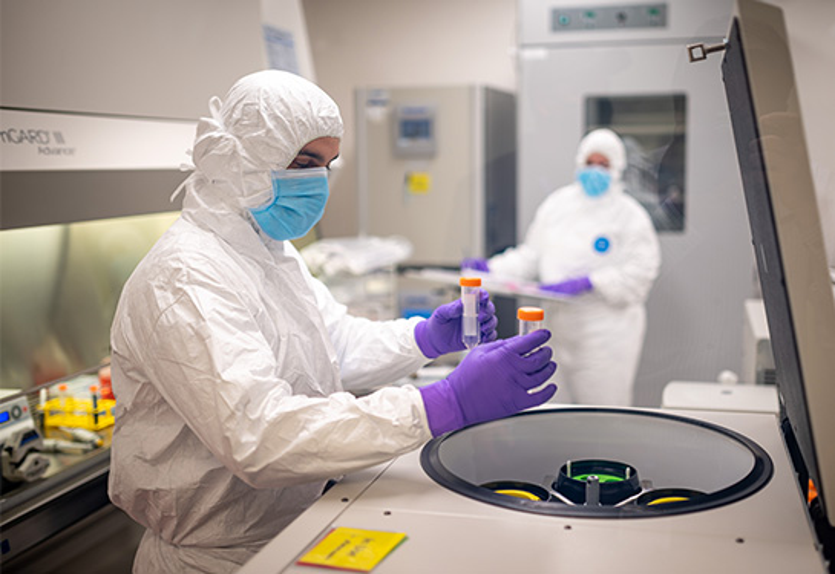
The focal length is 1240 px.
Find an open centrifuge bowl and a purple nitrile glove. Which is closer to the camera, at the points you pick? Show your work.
Open centrifuge bowl: at (599, 463), depth ≈ 193.9 cm
Purple nitrile glove: at (491, 383), depth ≈ 176.2 cm
Comparison: 176.2 < 193.9
Closer: purple nitrile glove
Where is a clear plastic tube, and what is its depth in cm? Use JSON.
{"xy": [471, 311], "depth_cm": 204.2}
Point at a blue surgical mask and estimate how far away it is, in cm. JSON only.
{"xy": [293, 202], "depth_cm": 196.7}
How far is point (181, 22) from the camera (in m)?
2.448
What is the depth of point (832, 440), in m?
1.503
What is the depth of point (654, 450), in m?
1.948
